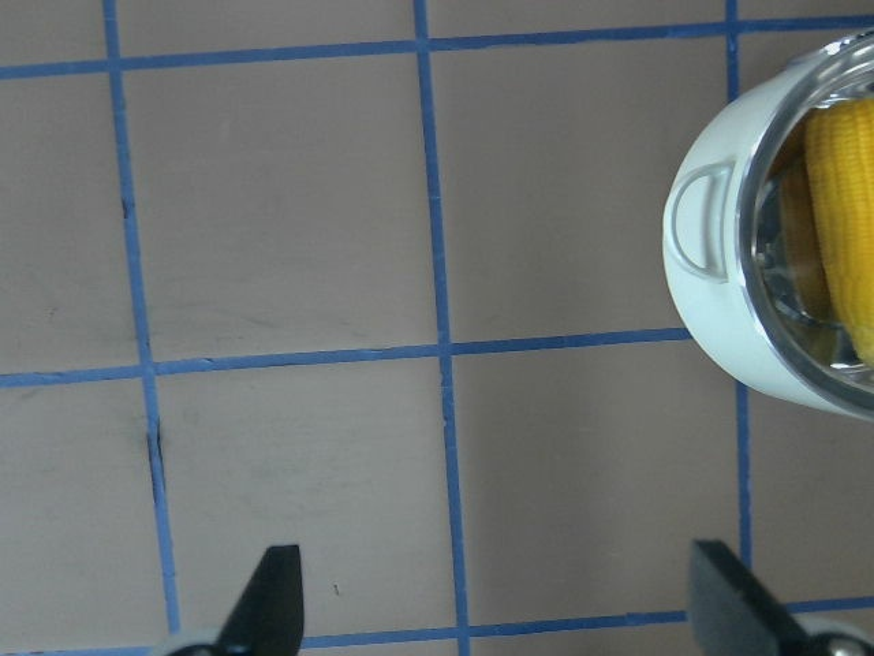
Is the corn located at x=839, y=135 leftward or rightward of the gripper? That's right.
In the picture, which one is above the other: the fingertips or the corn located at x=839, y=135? The corn located at x=839, y=135 appears above the fingertips in the picture.
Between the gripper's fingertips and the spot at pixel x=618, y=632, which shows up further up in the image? The gripper's fingertips are further up in the image.
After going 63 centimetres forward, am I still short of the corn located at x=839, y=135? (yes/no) no
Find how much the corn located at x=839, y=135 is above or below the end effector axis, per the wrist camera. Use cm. Moving 15.8 centimetres up aligns it.
